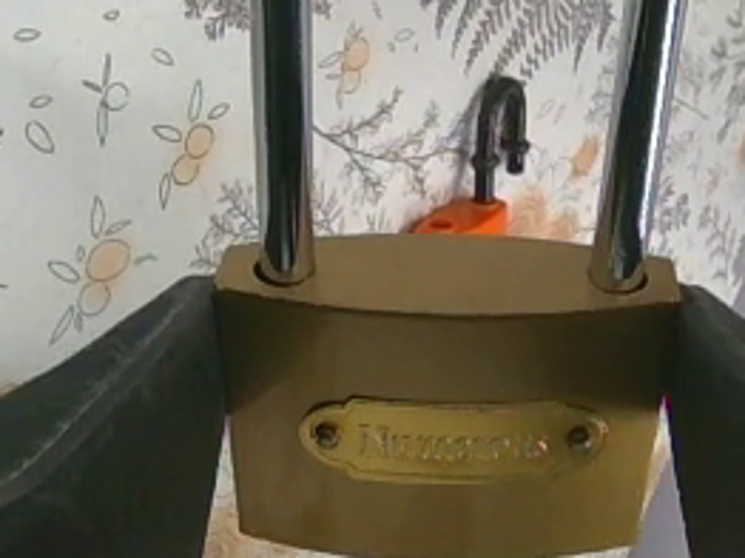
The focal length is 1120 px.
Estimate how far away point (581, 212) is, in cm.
49.8
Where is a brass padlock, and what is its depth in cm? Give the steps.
Location: (442, 394)
Edge pixels: (257, 100), (663, 120)
Span in the image = sqrt((663 - 257)^2 + (120 - 100)^2) = 406 px
Real span: about 4.7 cm
Depth = focal length * real span / span in the image = 1120 * 4.7 / 406 = 13.0 cm
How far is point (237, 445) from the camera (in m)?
0.14
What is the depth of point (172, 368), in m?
0.12
